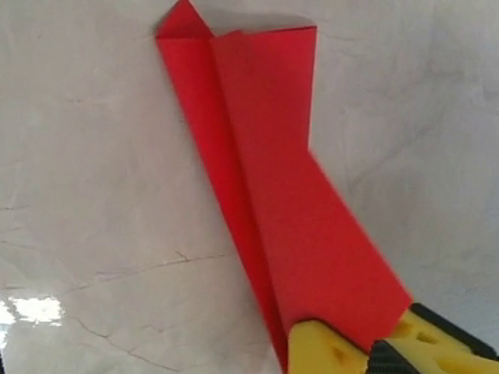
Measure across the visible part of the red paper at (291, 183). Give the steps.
True size ≈ 11.2 cm
Opposite edges: (235, 33), (349, 337)
Size in the image = sqrt((349 - 235)^2 + (337 - 33)^2) = 325 px
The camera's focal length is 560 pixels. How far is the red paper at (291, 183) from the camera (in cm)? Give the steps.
Distance from the camera = focal length * true size / size in the image = 560 * 11.2 / 325 = 19.3 cm
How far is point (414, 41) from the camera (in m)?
0.251
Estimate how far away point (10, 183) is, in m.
0.156
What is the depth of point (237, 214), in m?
0.209
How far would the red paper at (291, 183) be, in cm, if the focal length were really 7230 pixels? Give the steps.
Distance from the camera = focal length * true size / size in the image = 7230 * 11.2 / 325 = 249.2 cm
